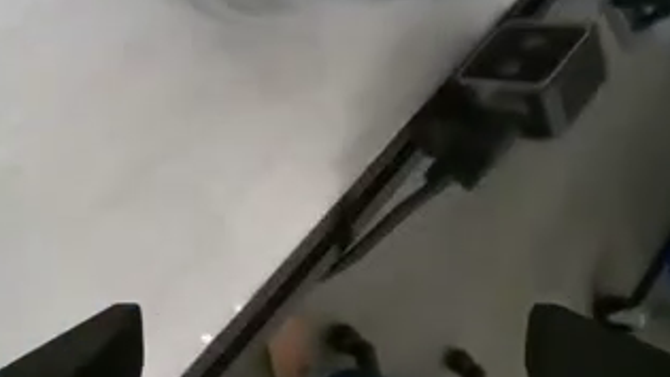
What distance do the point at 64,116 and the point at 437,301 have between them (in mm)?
1371

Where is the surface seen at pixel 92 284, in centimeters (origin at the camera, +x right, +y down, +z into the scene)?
(-7.8, 3.1, 21.4)

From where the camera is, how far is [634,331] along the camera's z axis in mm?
1944

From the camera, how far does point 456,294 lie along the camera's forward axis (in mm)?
1556

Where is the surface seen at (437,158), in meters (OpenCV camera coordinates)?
(0.042, -0.012, 0.297)

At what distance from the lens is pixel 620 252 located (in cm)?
201.5

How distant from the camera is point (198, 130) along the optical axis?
0.769ft

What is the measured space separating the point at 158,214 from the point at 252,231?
40mm

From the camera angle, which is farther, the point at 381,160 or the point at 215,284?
the point at 381,160

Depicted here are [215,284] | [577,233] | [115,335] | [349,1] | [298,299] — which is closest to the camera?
[115,335]

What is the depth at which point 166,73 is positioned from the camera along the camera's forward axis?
224 mm

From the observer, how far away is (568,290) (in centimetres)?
186.6

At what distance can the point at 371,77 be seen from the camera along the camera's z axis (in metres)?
0.285

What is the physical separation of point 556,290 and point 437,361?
0.463 meters

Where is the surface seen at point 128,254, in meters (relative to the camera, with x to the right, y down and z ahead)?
(-0.068, 0.022, 0.221)

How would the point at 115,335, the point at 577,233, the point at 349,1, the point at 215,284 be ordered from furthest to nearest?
the point at 577,233, the point at 215,284, the point at 349,1, the point at 115,335

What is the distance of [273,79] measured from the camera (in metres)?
0.253

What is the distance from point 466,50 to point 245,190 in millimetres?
134

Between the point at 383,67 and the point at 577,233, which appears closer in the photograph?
the point at 383,67

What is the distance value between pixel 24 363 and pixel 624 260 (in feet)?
7.045

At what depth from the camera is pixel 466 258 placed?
1564mm

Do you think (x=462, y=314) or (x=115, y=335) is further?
(x=462, y=314)

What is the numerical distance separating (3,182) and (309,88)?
11.9cm
